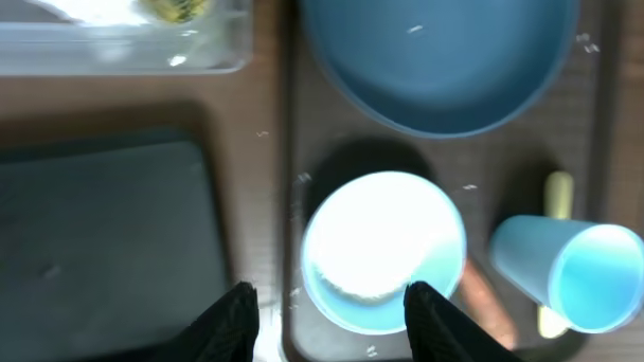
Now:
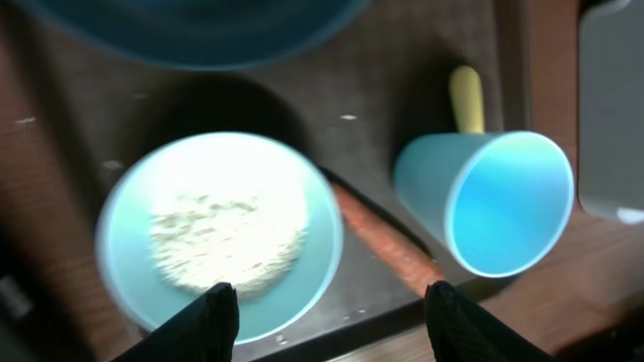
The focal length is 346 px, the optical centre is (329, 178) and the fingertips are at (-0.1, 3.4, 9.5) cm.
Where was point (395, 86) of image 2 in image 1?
[506, 173]
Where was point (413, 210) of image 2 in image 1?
[510, 268]
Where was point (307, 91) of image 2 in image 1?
[448, 161]
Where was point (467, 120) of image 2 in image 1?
[557, 211]
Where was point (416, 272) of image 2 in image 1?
[498, 320]
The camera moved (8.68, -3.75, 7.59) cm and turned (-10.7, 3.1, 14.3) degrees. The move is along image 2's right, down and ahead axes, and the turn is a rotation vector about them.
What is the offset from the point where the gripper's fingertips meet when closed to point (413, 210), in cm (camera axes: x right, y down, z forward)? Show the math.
Same point in image 1: (510, 268)
Lens distortion: small
With the camera's turn undone = (510, 268) rotated by (10.7, -3.1, -14.3) degrees = (492, 158)
Shift in x = 492 - 413 = 79 px
Pixels from centre = 492 - 329 = 163 px
Depth = (focal length × move right - pixels from centre × move ahead) / shift = (346 × 8.68 - 163 × 7.59) / 79 = (3003.28 - 1237.17) / 79 = 1766.11 / 79 = 22.4 cm
Right of the camera = (x - centre x) × depth / focal length = (413 - 329) × 22.4 / 346 = 5.4 cm
Down from the camera = (y - centre y) × depth / focal length = (210 - 178) × 22.4 / 346 = 2.1 cm
From the fingertips = (right, down, depth) - fingertips = (5.4, 2.1, 22.4) - (-0.1, 3.4, 9.5) = (5.5, -1.3, 12.9) cm
Between the fingers? no
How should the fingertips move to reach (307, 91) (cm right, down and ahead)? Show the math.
Same point in image 1: (448, 161)
Lens distortion: small
With the camera's turn undone = (448, 161) rotated by (10.7, -3.1, -14.3) degrees = (415, 69)
Shift in x = 415 - 307 = 108 px
Pixels from centre = 415 - 329 = 86 px
Depth = (focal length × move right - pixels from centre × move ahead) / shift = (346 × 8.68 - 86 × 7.59) / 108 = (3003.28 - 652.74) / 108 = 2350.54 / 108 = 21.8 cm
Right of the camera = (x - centre x) × depth / focal length = (307 - 329) × 21.8 / 346 = -1.4 cm
Down from the camera = (y - centre y) × depth / focal length = (91 - 178) × 21.8 / 346 = -5.5 cm
From the fingertips = (right, down, depth) - fingertips = (-1.4, -5.5, 21.8) - (-0.1, 3.4, 9.5) = (-1.3, -8.9, 12.3) cm
Between the fingers? no
